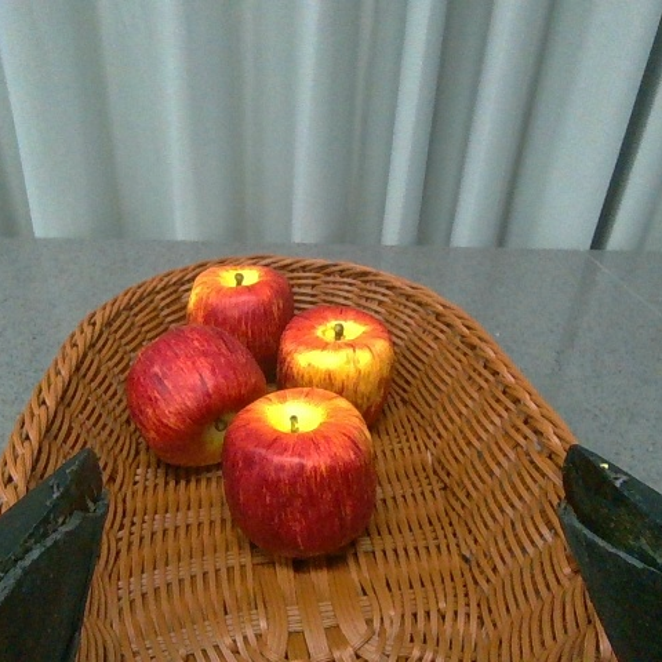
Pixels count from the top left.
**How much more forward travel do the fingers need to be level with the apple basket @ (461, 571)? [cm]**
8.0 cm

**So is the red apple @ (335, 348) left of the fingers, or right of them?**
right

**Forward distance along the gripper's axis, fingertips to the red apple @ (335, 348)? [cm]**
17.0 cm

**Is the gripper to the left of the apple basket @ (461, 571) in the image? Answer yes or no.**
yes

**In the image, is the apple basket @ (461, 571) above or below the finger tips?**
below

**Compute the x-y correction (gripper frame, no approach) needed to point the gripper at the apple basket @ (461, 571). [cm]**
right by 7.4 cm, down by 13.9 cm

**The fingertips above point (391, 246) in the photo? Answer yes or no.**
no

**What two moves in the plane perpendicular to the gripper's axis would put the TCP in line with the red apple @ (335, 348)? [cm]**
right by 2.4 cm, down by 7.9 cm

